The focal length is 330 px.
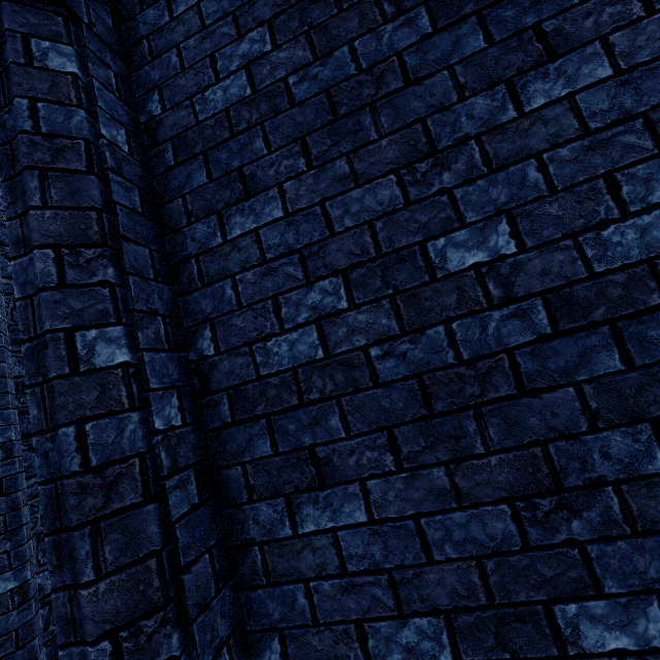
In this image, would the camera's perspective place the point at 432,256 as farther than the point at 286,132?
No

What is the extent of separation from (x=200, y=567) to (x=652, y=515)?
5.80 feet

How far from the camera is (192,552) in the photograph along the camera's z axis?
1.41 m

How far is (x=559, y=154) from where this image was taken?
53.9 inches

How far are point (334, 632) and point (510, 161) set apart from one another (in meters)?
2.18

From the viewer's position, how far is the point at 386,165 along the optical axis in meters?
1.57

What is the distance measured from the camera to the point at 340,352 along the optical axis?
155cm

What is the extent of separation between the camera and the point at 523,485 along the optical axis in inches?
51.2

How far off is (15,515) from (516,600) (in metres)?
4.89

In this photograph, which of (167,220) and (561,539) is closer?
(561,539)

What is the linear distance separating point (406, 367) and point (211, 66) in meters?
2.02

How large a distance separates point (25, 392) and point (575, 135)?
7790mm

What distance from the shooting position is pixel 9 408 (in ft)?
12.7

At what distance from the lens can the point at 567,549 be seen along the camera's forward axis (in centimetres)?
124

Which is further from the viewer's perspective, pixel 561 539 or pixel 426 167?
pixel 426 167

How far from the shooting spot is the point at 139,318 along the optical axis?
1533 mm

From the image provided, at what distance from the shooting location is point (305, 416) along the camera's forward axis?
157 centimetres

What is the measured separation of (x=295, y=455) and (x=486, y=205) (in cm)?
142

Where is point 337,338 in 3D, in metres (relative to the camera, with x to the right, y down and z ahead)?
(0.04, 0.04, 1.56)

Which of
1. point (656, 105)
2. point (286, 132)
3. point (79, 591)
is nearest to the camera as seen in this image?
point (79, 591)

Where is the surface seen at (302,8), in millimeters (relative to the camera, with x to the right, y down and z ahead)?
(-146, -1722, 1769)

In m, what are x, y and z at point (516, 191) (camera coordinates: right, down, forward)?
(0.79, -0.59, 1.40)

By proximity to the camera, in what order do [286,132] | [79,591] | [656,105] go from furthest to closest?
[286,132] → [656,105] → [79,591]
